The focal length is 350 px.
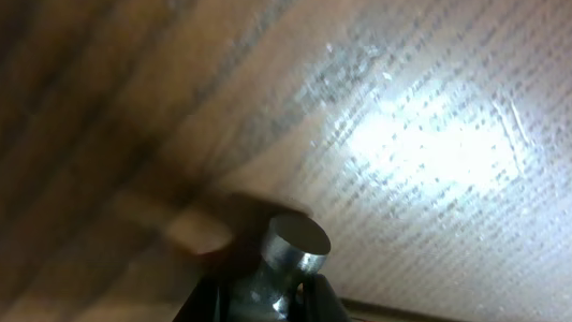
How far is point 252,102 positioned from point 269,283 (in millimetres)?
44

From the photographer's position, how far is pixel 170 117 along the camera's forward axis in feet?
0.249

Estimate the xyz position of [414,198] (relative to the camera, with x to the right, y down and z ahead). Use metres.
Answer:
(0.035, 0.010, 0.097)

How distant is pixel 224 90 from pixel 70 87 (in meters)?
0.032

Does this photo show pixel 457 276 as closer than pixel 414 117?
No

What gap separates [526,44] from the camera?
8.4 centimetres

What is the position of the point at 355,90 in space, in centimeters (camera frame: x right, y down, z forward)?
(1.6, -1.6, 8.1)

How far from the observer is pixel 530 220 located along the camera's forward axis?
0.354 ft

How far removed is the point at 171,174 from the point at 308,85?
0.125 feet

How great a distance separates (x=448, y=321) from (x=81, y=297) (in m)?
0.119

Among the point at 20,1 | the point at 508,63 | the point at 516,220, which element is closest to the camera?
the point at 20,1

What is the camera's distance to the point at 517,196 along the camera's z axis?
103mm

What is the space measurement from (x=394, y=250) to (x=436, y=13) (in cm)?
6.4

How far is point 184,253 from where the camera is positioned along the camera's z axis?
9.2 cm

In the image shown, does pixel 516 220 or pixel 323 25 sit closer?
pixel 323 25

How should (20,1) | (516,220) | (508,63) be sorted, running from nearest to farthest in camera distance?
1. (20,1)
2. (508,63)
3. (516,220)

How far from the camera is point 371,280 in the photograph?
10.8cm

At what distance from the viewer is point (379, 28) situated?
0.251 ft

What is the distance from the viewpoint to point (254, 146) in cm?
8.3

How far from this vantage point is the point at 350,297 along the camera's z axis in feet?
0.359

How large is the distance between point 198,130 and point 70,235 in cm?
4.3

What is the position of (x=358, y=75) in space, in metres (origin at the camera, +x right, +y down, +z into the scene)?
(0.016, -0.019, 0.080)

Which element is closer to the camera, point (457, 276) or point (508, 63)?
point (508, 63)
